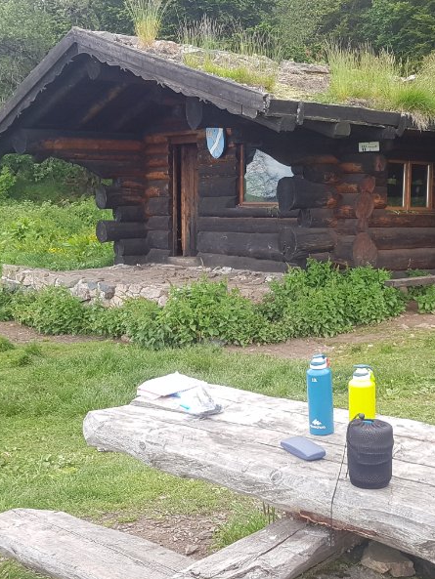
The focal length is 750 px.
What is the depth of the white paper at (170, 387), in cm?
375.6
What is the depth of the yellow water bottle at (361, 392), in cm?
283.8
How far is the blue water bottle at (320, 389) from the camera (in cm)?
304.1
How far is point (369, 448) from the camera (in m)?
2.52
